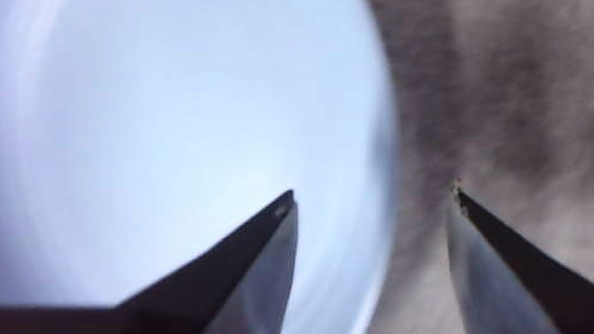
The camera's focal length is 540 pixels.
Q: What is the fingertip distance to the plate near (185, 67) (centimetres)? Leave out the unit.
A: 10.2
